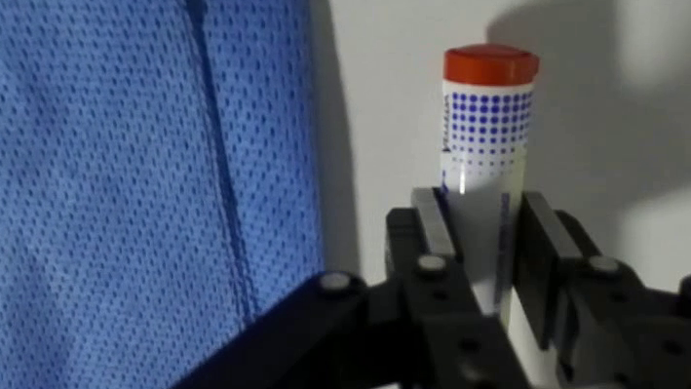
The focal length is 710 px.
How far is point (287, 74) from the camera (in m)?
0.174
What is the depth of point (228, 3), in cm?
16.9
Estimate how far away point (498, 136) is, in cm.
15.5
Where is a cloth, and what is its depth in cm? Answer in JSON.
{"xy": [72, 19], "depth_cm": 17.3}
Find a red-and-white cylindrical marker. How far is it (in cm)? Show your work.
Pixel: (488, 69)
Opposite edges: (443, 173), (522, 183)
Size in the image = √((522 - 443)² + (183 - 173)²) = 80 px
Physical size ≈ 1.8 cm
Depth = focal length · physical size / size in the image = 710 · 1.8 / 80 = 16.0 cm
